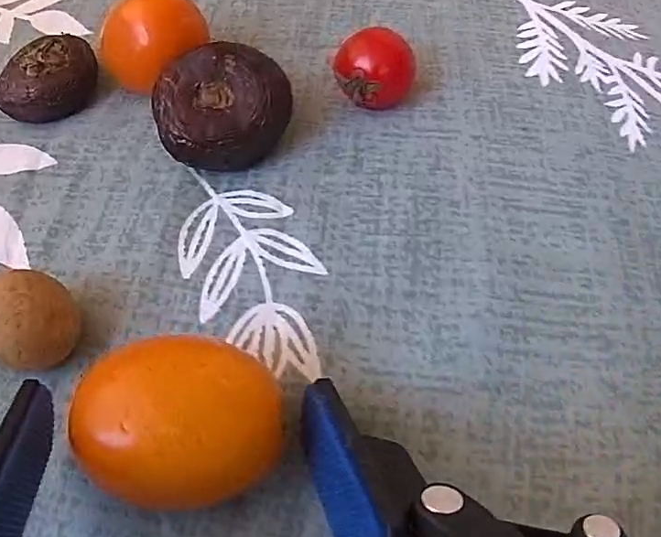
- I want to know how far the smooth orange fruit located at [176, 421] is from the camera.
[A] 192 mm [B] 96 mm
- B
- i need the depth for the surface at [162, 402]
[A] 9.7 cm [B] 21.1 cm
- A
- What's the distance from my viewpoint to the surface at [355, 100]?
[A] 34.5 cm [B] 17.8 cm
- B
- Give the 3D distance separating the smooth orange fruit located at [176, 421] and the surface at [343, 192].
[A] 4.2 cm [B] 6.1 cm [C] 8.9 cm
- C
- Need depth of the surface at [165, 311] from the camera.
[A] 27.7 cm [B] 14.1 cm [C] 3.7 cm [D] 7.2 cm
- B
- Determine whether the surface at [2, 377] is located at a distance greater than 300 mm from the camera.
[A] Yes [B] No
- B
